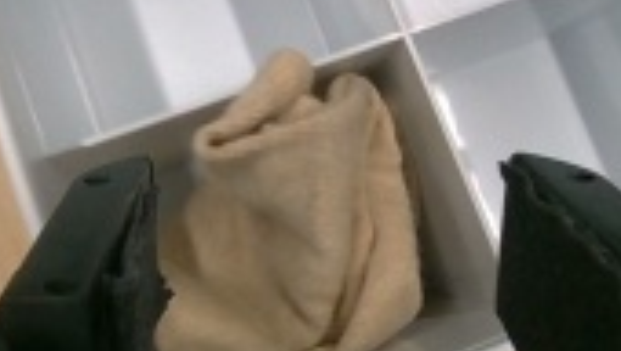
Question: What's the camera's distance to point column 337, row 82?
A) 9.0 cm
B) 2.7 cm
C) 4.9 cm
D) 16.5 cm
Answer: D

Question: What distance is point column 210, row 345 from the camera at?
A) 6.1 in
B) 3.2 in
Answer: A

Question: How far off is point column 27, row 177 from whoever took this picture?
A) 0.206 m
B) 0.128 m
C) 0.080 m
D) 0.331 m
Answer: B

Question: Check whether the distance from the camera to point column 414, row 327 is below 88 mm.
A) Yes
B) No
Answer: B

